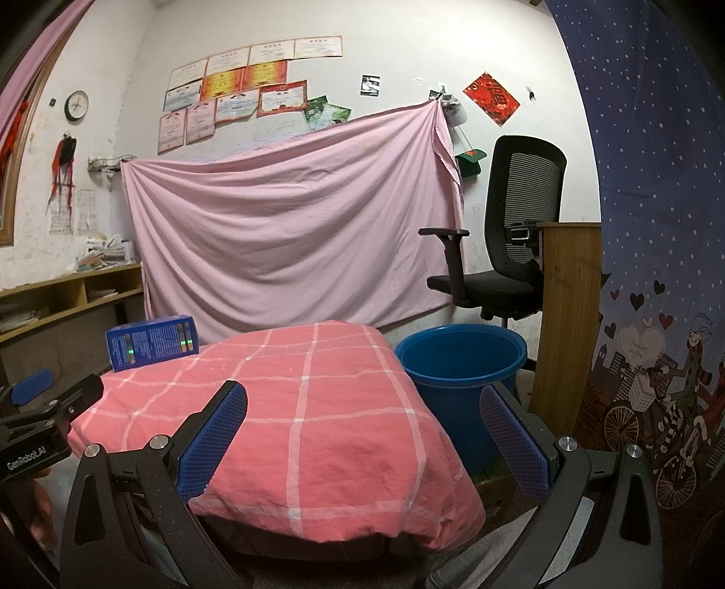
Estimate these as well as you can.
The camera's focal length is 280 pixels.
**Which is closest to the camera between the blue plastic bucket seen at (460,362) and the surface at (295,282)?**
The blue plastic bucket seen at (460,362)

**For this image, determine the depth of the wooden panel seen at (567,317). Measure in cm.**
62.3 cm

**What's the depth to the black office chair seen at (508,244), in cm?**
74.6 cm

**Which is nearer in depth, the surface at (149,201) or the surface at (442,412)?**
The surface at (442,412)

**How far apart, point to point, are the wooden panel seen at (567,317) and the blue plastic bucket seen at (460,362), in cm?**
35.9 cm

